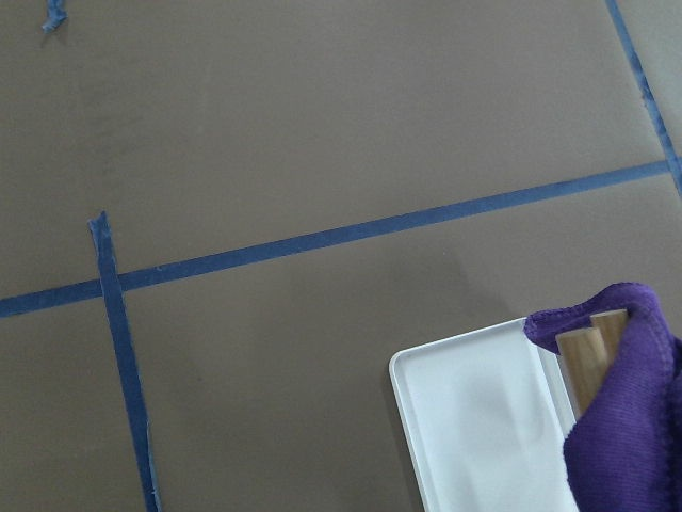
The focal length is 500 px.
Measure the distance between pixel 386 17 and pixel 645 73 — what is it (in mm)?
212

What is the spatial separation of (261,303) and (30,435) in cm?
13.4

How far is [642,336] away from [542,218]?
17.0 centimetres

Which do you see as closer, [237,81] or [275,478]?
[275,478]

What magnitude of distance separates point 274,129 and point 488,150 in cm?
14.6

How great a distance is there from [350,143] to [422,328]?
0.412 feet

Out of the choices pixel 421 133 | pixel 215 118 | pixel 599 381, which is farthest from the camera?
pixel 421 133

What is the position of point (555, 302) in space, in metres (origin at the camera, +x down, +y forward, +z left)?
(0.029, 0.330, -0.143)

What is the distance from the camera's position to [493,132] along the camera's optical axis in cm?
34.4

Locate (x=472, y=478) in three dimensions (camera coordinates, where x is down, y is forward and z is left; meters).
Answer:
(0.131, 0.296, -0.078)

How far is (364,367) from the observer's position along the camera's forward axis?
11.59 inches

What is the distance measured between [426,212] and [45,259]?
22.4 centimetres

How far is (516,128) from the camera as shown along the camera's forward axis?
0.35 m

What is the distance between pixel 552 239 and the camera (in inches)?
13.32

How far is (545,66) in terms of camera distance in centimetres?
36.4

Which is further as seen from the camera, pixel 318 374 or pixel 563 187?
pixel 563 187

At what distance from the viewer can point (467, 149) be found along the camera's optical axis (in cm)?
33.7

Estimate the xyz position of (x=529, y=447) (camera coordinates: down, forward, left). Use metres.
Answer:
(0.117, 0.307, -0.116)

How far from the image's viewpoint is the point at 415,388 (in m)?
0.30

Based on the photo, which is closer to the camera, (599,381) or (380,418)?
(599,381)

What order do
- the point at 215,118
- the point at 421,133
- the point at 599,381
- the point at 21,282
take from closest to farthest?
the point at 599,381
the point at 21,282
the point at 215,118
the point at 421,133

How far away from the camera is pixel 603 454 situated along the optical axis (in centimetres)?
16.6

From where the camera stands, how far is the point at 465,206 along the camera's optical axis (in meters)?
0.33
